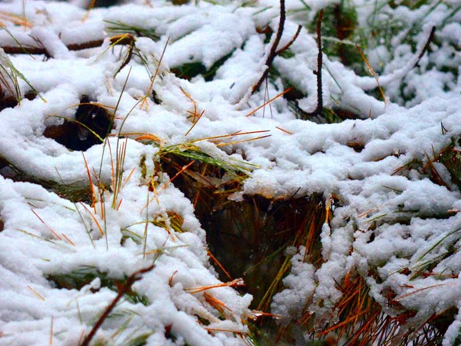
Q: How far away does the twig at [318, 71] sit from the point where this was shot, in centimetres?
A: 57.6 centimetres
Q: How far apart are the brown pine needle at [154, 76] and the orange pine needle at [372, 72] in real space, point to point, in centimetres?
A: 25.9 centimetres
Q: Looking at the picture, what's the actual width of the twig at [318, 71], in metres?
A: 0.006 metres
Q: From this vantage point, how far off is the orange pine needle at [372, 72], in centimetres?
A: 63.8 centimetres
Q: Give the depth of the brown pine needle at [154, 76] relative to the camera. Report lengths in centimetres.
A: 57.2 centimetres
